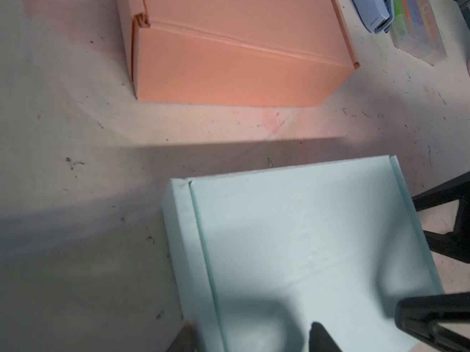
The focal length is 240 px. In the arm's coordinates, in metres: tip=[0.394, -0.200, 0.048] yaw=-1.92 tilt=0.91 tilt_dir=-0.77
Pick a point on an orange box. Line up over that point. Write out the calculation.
Orange box: pixel (234, 32)
Spot straight below the gripper: (248, 334)
Gap right in the image ≈ -0.012 m
Gap up in the image ≈ 0.135 m
Image right, in the arm's axes = (cos(yaw), sin(yaw)) = (cos(-1.92), sin(-1.92)) = (-0.342, -0.940)
Image up, in the arm's axes = (-sin(yaw), cos(yaw)) = (0.940, -0.342)
Move = gap right × image right + gap up × image up = -0.012 × (-0.342, -0.940) + 0.135 × (0.940, -0.342) = (0.131, -0.035) m
Goal = tip + move = (0.394, -0.200) + (0.131, -0.035) = (0.525, -0.235) m
Distance to move = √(0.131² + (-0.035)²) = 0.136 m
Lined up to begin with (within 0.02 m)? 0.136 ≥ 0.02, so no
